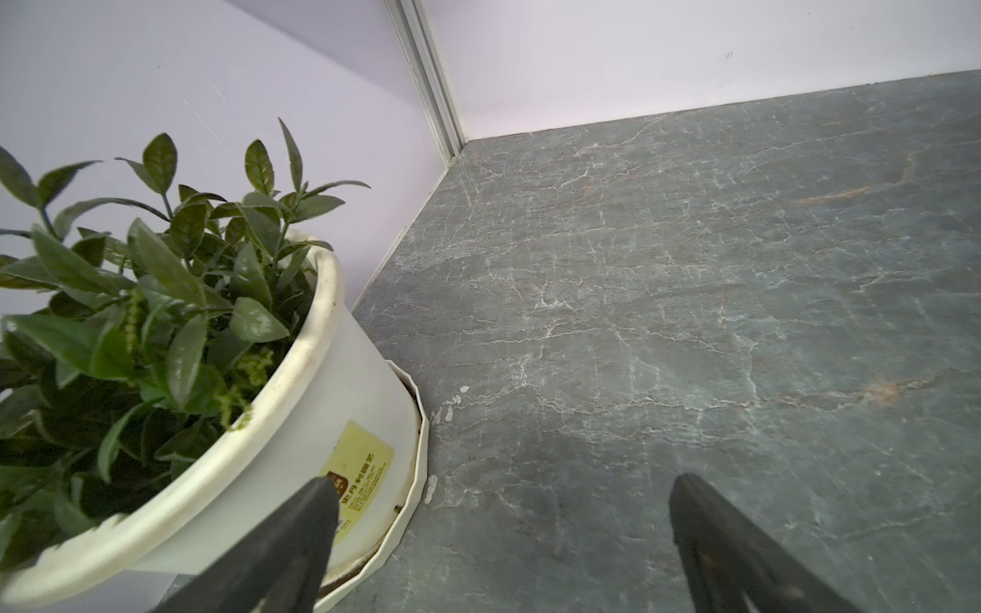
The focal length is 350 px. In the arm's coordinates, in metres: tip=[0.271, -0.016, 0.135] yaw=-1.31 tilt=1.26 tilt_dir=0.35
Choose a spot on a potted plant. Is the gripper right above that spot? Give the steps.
Potted plant: at (199, 381)
Where the gripper would land: (553, 580)
Offset right in the picture ≈ -0.097 m
Offset up in the picture ≈ 0.034 m
Picture right, in the arm's axes = (cos(yaw), sin(yaw)) = (cos(-1.31), sin(-1.31)) = (0.258, -0.966)
Picture up, in the arm's axes = (-sin(yaw), cos(yaw)) = (0.966, 0.258)
Move = offset right × picture right + offset up × picture up = -0.097 × (0.258, -0.966) + 0.034 × (0.966, 0.258) = (0.008, 0.102) m
Goal = tip + move = (0.271, -0.016) + (0.008, 0.102) = (0.279, 0.086) m
Length of the move = √(0.008² + 0.102²) = 0.102 m
Lined up (within 0.02 m)? 0.102 ≥ 0.02, so no
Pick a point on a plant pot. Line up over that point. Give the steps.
Plant pot: at (339, 420)
Where the gripper would land: (553, 580)
Offset right in the picture ≈ -0.084 m
Offset up in the picture ≈ 0.047 m
Picture right, in the arm's axes = (cos(yaw), sin(yaw)) = (cos(-1.31), sin(-1.31)) = (0.258, -0.966)
Picture up, in the arm's axes = (-sin(yaw), cos(yaw)) = (0.966, 0.258)
Move = offset right × picture right + offset up × picture up = -0.084 × (0.258, -0.966) + 0.047 × (0.966, 0.258) = (0.024, 0.093) m
Goal = tip + move = (0.271, -0.016) + (0.024, 0.093) = (0.295, 0.077) m
Length of the move = √(0.024² + 0.093²) = 0.096 m
Lined up already (within 0.02 m)? 0.096 ≥ 0.02, so no
